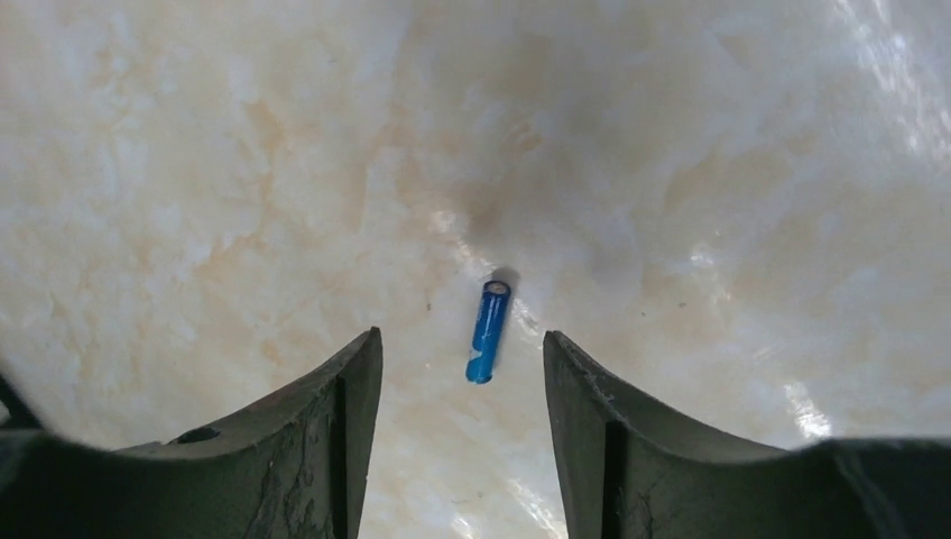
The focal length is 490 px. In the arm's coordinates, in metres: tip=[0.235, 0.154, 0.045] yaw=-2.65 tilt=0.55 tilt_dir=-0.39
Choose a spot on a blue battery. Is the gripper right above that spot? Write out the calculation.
Blue battery: at (497, 291)
Spot straight below the gripper: (493, 298)
Gap right in the image ~ 0.001 m
Gap up in the image ~ 0.002 m
Image right, in the arm's axes = (cos(yaw), sin(yaw)) = (cos(-2.65), sin(-2.65)) = (-0.882, -0.472)
Image up, in the arm's axes = (-sin(yaw), cos(yaw)) = (0.472, -0.882)
Move = gap right * image right + gap up * image up = 0.001 * (-0.882, -0.472) + 0.002 * (0.472, -0.882) = (0.000, -0.002) m
Goal = tip + move = (0.235, 0.154) + (0.000, -0.002) = (0.235, 0.152) m
Distance to move = sqrt(0.000**2 + (-0.002)**2) = 0.002 m
Lined up (within 0.02 m)? 0.002 < 0.02, so yes
